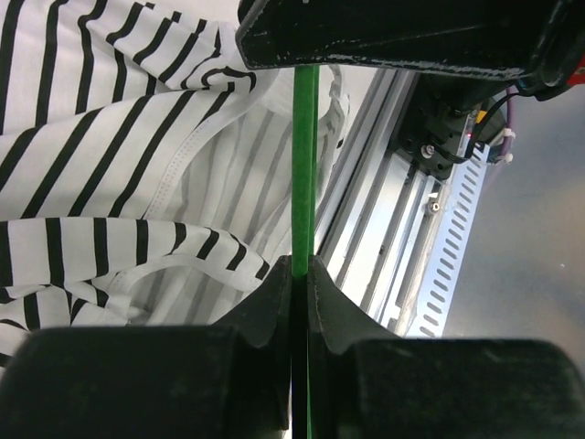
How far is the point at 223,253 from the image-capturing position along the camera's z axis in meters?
0.20

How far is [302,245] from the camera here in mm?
117

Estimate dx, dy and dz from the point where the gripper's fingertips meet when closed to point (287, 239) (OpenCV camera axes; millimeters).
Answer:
(-8, -5, 120)

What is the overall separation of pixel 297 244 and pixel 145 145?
0.15 meters

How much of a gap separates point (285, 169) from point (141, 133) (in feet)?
0.36

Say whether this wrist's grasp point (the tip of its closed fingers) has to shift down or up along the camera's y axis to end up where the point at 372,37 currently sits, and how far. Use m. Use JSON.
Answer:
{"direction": "up", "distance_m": 0.070}

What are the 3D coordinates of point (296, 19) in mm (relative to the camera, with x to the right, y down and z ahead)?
(0, -55, 98)

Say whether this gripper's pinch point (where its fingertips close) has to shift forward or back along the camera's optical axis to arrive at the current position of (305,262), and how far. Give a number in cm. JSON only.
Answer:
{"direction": "back", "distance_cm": 3.1}

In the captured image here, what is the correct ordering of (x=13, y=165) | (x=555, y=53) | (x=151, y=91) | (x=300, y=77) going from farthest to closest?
(x=151, y=91) → (x=13, y=165) → (x=300, y=77) → (x=555, y=53)

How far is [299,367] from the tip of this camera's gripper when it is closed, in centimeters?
5.0

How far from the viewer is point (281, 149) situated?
0.930 ft

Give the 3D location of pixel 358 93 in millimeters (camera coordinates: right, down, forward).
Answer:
(57, -117, 330)

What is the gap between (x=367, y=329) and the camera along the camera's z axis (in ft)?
0.25

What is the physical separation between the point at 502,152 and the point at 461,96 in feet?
0.33

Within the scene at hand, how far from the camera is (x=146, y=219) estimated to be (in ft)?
0.72

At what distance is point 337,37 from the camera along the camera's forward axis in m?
0.10

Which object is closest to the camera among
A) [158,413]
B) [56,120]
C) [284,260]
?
[158,413]

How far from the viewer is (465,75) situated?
9.9 cm

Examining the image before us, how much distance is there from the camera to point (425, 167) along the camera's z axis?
1.108ft

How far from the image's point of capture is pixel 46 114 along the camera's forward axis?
0.650 ft

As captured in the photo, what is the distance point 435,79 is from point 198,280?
0.29m

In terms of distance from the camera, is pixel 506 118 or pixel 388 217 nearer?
pixel 388 217

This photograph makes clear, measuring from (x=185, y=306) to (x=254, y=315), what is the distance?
162mm

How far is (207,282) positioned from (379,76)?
9.99 inches

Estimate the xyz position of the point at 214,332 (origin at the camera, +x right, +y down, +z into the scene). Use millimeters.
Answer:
(-9, 12, 38)

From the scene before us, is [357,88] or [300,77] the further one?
[357,88]

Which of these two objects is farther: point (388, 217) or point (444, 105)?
point (444, 105)
